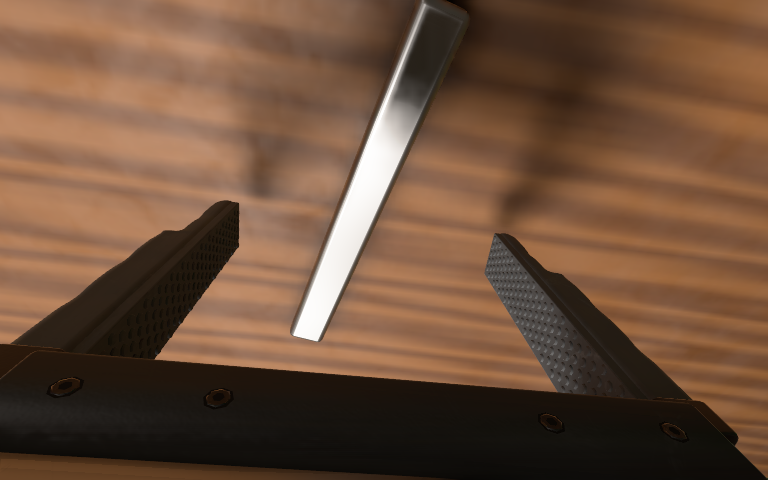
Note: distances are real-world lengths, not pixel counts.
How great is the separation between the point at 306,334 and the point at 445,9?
209 mm

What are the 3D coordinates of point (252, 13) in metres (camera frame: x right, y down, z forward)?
(-0.056, -0.096, 0.172)

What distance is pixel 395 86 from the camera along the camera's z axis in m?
0.18

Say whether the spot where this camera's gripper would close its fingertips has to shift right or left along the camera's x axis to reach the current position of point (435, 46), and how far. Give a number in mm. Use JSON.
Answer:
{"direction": "right", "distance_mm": 30}

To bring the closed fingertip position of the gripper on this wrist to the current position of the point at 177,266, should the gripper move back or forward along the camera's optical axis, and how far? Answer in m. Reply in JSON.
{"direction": "back", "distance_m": 0.076}

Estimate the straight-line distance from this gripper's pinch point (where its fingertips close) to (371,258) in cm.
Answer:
4.6

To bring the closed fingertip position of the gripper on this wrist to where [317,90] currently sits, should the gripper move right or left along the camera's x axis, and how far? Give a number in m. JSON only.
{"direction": "left", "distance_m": 0.023}

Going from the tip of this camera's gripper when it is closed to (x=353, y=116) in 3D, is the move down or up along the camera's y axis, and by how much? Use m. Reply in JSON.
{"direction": "up", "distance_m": 0.061}

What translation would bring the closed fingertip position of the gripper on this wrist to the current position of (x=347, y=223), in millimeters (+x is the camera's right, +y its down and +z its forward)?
(-12, -9, 14)

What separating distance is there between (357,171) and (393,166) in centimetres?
1.8

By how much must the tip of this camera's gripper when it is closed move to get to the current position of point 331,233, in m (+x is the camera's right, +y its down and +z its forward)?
(-0.021, -0.003, 0.019)

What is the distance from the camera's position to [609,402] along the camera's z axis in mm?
81

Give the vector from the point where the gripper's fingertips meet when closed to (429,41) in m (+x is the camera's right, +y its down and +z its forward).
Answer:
(0.027, -0.082, -0.040)

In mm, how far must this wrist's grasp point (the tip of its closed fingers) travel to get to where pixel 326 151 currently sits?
50

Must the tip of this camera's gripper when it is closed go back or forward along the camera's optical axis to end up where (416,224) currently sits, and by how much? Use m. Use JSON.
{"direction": "forward", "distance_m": 0.029}

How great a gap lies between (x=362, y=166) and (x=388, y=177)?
0.01 m

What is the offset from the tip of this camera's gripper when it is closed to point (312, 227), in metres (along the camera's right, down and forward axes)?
(-0.034, -0.007, 0.030)

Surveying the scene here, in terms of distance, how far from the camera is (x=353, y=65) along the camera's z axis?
18.5 centimetres

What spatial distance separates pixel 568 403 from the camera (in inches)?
3.09

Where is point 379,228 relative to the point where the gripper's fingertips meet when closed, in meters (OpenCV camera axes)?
(0.006, -0.007, 0.031)
